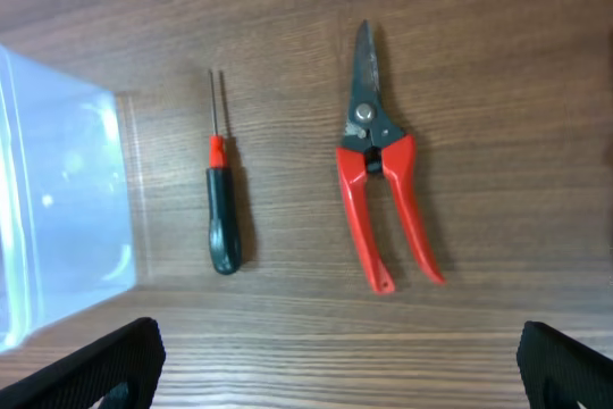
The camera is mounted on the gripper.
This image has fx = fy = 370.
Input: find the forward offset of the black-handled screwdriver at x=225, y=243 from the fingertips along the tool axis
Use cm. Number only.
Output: 14.9
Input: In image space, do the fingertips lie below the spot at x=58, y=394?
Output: no
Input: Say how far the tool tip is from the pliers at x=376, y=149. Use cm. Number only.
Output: 16.0
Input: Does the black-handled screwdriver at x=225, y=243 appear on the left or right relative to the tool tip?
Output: left
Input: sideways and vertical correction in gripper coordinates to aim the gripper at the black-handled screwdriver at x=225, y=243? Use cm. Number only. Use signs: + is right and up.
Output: -8.2, -6.1
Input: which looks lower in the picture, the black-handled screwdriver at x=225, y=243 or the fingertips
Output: the fingertips
